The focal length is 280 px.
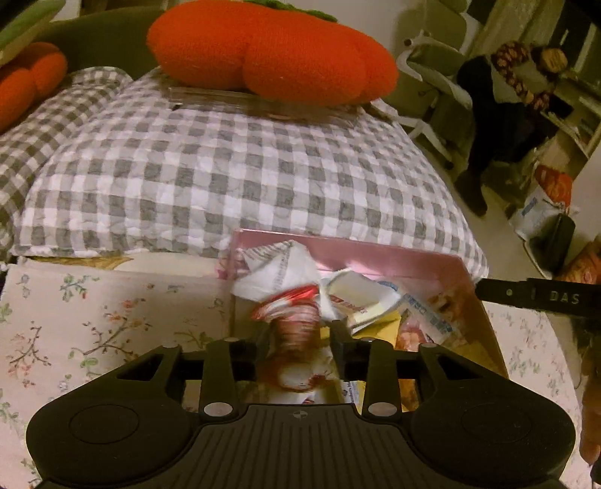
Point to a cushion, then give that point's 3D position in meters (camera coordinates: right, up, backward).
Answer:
(271, 49), at (-0.030, 0.212, -0.223)

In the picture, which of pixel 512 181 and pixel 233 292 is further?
pixel 512 181

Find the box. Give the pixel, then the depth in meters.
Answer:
(394, 260), 0.282 meters

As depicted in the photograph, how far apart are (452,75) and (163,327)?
182.8 cm

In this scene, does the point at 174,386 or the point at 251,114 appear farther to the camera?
the point at 251,114

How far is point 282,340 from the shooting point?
5.55 inches

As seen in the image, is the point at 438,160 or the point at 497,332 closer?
the point at 497,332

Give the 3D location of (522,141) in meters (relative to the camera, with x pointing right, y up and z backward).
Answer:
(1.149, 0.618, -1.017)

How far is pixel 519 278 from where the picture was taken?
1028 millimetres

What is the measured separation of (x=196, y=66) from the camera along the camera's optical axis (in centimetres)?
23.4

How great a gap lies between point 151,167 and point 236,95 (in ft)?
0.483

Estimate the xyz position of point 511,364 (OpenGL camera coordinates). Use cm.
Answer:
(27.4, -13.5, -27.2)

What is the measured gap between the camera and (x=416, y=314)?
0.227 meters

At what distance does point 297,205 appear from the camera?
0.826 feet

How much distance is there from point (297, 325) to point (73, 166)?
0.819 ft

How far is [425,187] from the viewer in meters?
0.319

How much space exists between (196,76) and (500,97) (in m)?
1.390

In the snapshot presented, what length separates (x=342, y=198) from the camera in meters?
0.265

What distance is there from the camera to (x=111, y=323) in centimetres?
18.5

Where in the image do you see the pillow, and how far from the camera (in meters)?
[225,169], 0.234 meters

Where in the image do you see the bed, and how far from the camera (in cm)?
(75, 320), 17.3 cm
